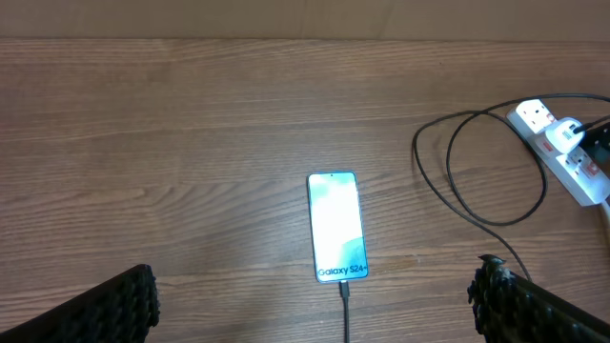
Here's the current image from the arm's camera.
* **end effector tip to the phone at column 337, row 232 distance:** 36.5 cm.
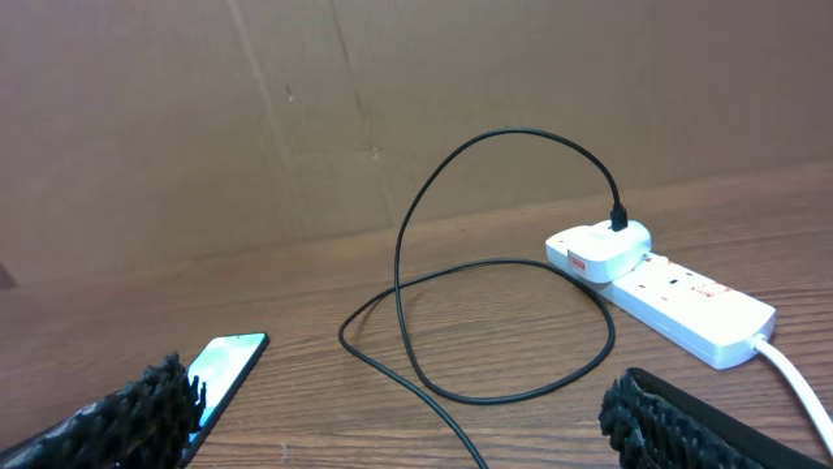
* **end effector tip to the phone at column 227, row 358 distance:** 40.7 cm.
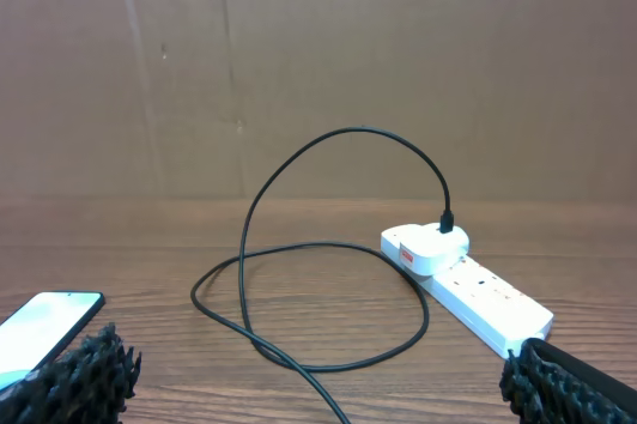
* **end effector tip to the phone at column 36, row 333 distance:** 38.0 cm.
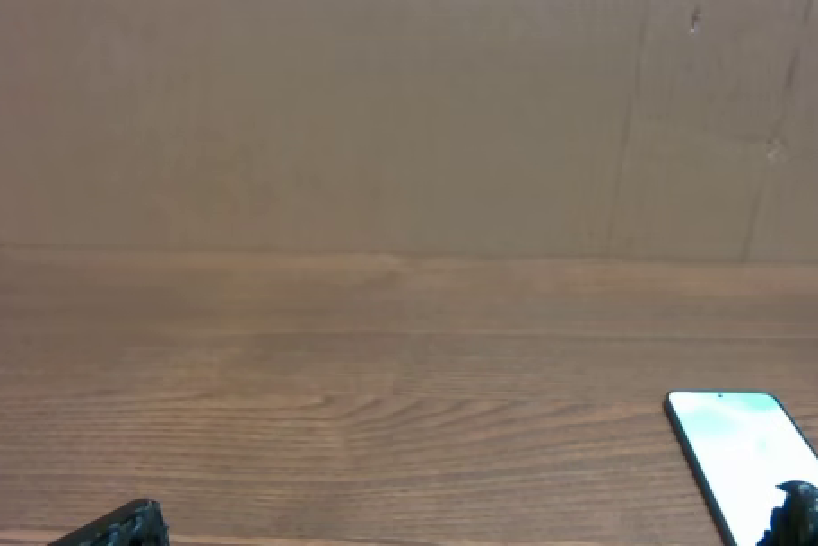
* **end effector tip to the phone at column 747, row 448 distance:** 31.7 cm.
